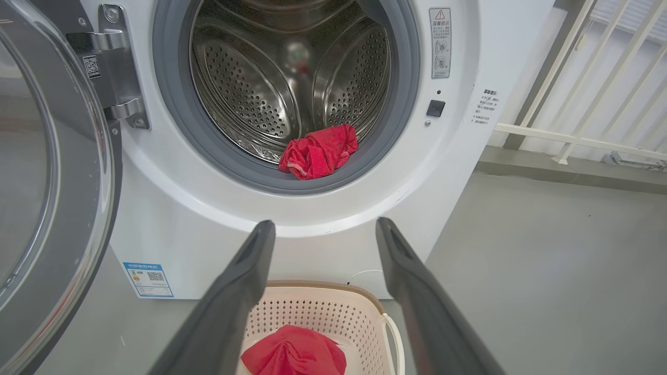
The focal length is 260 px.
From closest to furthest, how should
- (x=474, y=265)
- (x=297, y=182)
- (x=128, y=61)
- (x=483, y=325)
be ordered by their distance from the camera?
(x=128, y=61) → (x=297, y=182) → (x=483, y=325) → (x=474, y=265)

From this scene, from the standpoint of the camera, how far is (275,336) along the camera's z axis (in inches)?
16.78

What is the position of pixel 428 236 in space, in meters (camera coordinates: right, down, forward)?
(0.175, 0.067, 0.476)

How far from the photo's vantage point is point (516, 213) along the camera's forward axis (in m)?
1.054

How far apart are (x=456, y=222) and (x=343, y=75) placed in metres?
0.660

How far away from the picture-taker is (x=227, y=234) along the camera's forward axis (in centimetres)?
42.4

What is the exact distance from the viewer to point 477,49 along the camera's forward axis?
30.1cm

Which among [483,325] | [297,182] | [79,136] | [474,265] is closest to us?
[79,136]

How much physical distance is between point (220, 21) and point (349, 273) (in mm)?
624

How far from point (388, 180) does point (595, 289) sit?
2.824ft

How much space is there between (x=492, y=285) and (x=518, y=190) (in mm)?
753

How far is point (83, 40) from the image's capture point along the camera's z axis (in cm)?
22.4

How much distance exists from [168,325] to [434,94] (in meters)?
0.630

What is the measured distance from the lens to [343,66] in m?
0.609

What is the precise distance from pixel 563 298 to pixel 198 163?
0.987 metres

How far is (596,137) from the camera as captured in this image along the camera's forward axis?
1396 millimetres

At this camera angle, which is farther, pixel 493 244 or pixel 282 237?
pixel 493 244

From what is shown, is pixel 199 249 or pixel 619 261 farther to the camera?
pixel 619 261

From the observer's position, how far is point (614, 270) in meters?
0.838

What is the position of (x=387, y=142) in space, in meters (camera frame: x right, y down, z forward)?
(0.079, -0.087, 0.376)

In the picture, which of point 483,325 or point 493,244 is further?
point 493,244

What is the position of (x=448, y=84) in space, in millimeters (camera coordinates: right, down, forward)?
(153, -156, 336)

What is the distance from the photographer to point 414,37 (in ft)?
0.984
